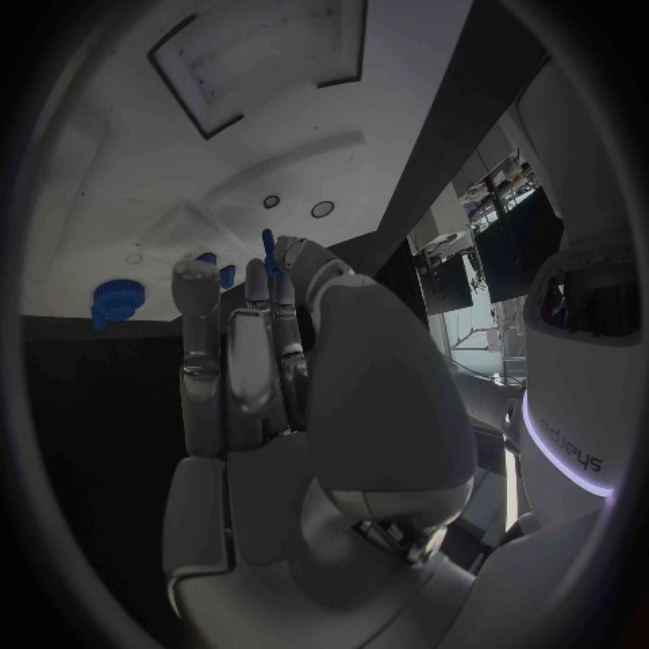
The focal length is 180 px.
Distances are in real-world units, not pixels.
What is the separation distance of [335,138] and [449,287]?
5.625ft

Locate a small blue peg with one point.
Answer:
(269, 249)

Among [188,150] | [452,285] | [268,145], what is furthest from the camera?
[452,285]

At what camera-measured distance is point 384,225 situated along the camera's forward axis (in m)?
0.252

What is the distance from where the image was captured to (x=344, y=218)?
0.630ft

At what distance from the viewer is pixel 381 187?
0.158m

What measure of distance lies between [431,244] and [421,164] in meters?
1.576

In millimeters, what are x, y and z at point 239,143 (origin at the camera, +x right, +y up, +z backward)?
(-44, 79, -75)

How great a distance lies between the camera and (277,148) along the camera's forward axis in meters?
0.087

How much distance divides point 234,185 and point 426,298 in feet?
6.458

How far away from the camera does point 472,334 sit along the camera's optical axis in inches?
116.50

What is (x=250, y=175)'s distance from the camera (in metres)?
0.096

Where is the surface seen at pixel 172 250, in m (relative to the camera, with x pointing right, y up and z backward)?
(-0.126, 0.050, -0.119)

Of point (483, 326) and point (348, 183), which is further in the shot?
point (483, 326)

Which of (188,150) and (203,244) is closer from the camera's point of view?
(188,150)

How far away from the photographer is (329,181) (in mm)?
125

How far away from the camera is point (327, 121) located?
79 mm

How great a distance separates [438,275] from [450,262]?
0.180 metres
